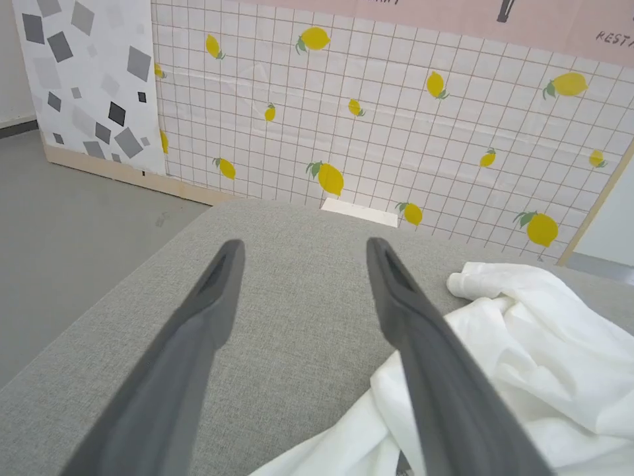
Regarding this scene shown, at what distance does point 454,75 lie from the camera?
777mm

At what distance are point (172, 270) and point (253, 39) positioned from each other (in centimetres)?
75.0

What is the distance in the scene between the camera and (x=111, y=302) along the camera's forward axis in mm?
272

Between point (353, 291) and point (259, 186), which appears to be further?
point (259, 186)

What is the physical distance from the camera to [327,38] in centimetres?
78.9

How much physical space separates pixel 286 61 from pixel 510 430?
0.926m

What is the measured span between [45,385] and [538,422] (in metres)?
0.338

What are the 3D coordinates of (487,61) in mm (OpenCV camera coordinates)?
(392, -408, 750)

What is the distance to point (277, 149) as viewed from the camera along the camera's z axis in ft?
3.173

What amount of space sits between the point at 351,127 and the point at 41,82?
3.570 ft

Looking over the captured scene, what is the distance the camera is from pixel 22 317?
2.186ft

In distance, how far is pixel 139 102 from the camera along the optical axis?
0.977 metres

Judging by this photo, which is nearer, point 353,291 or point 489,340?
point 489,340

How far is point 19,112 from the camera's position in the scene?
1.365 m

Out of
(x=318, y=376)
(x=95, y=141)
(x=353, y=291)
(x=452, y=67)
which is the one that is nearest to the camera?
(x=318, y=376)

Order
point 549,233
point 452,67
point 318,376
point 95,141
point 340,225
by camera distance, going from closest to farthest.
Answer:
point 318,376 < point 340,225 < point 452,67 < point 549,233 < point 95,141

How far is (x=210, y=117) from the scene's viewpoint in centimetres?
95.7

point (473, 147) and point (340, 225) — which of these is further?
point (473, 147)

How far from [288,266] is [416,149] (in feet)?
2.168

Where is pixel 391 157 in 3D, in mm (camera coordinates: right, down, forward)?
(206, -225, 904)

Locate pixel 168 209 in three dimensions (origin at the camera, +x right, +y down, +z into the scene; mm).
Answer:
(-524, -100, 1103)

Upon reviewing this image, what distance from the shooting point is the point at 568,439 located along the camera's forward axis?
221 millimetres

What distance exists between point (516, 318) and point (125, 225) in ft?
3.513
